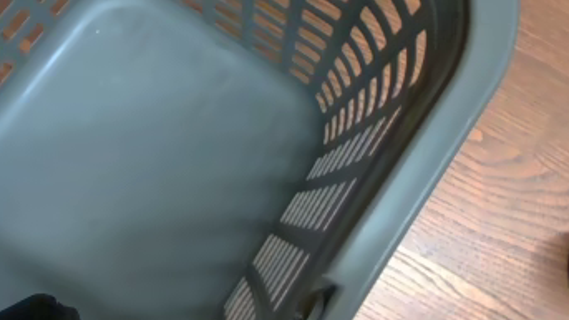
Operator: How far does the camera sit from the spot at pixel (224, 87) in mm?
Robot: Around 439 millimetres.
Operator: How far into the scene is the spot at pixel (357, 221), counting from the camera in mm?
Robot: 175 millimetres.
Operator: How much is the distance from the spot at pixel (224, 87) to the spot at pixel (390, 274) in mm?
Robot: They're about 207 millimetres apart.
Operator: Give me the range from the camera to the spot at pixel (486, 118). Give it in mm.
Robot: Depth: 471 millimetres.
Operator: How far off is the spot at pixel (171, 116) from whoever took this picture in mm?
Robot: Looks like 435 millimetres.
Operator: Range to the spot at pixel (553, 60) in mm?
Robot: 480 millimetres from the camera.
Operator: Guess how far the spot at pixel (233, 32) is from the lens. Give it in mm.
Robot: Close to 424 millimetres.
